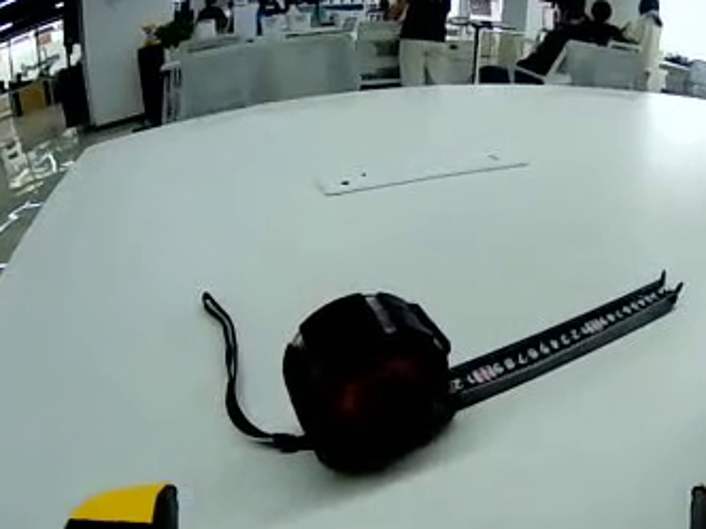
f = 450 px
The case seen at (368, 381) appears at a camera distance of 20.5 cm.
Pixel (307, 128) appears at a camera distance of 80.8 cm.
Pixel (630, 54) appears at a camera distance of 135.2 cm.
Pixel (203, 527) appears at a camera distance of 20.2 cm.
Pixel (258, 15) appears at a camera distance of 474.6 cm.
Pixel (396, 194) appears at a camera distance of 53.1 cm.
